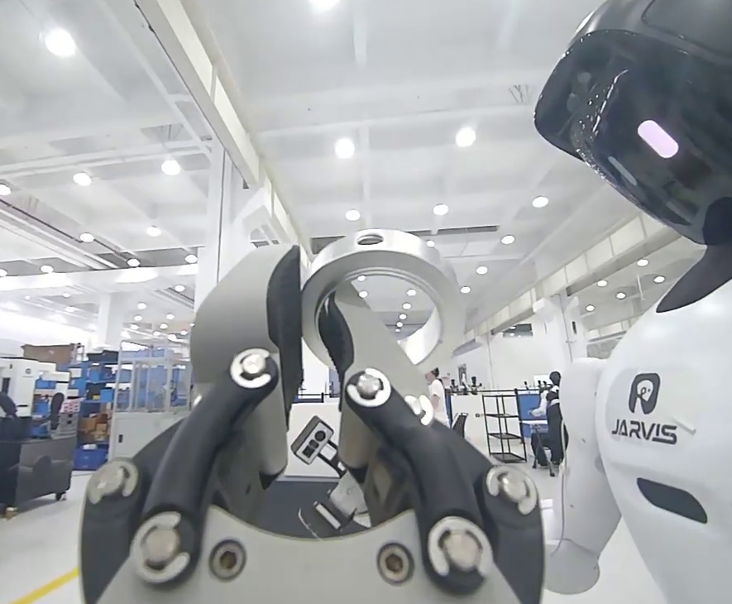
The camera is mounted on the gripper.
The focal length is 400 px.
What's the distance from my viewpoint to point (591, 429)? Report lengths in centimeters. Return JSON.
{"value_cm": 53.7}
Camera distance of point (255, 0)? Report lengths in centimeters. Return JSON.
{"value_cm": 320.0}
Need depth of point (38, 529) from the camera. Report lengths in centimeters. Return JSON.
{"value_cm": 292.2}
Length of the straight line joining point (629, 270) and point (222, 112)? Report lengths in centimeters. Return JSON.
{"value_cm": 734.8}
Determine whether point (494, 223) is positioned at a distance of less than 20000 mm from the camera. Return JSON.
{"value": true}
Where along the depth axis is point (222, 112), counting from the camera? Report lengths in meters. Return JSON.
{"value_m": 3.795}
